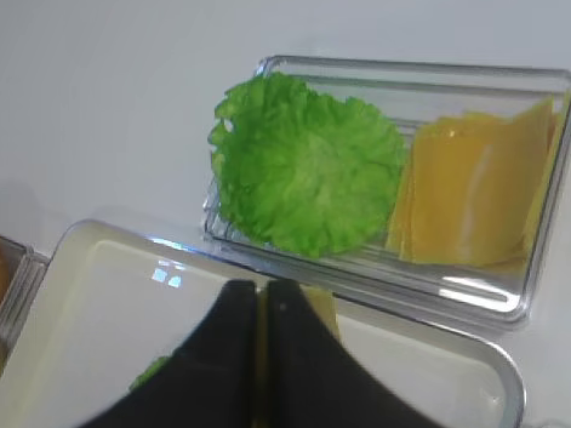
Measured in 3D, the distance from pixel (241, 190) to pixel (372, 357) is 132 millimeters.
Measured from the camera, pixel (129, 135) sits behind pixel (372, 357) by 161 millimeters.
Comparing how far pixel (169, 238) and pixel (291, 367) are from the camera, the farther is pixel (169, 238).
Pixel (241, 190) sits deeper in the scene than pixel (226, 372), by 294 millimeters.
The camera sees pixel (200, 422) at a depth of 66 millimeters.
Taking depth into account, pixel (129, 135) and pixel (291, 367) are 484 millimeters apart.
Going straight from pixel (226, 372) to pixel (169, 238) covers 404 millimeters.
